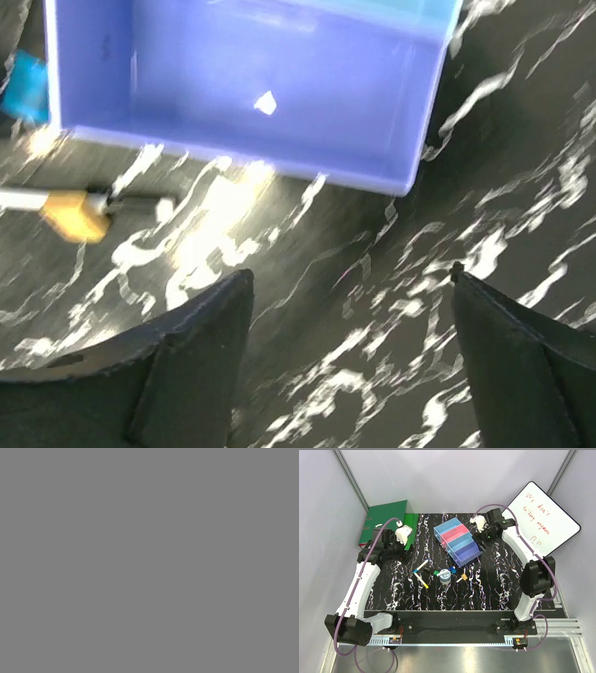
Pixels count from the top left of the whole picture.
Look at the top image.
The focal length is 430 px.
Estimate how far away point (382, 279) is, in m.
0.309
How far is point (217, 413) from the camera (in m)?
0.111
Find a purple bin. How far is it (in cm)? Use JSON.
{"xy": [247, 78], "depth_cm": 25.5}
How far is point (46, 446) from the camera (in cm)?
5.6
